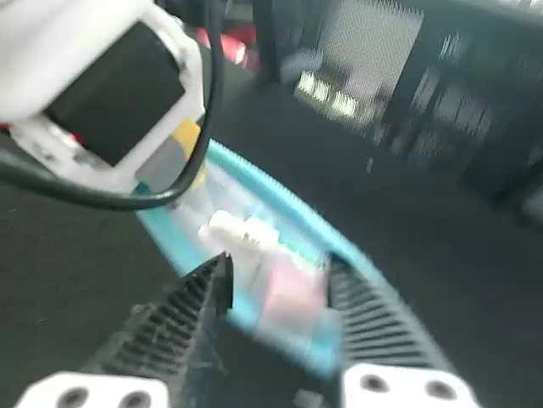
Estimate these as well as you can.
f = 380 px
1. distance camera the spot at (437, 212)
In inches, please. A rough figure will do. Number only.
15
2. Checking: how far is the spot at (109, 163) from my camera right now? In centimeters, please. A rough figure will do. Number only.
11
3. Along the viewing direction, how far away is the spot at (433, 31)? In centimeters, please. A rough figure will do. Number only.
40
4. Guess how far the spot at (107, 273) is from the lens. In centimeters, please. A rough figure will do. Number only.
28
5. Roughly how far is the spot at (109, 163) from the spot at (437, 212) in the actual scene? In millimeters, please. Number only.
346
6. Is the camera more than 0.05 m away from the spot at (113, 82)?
yes
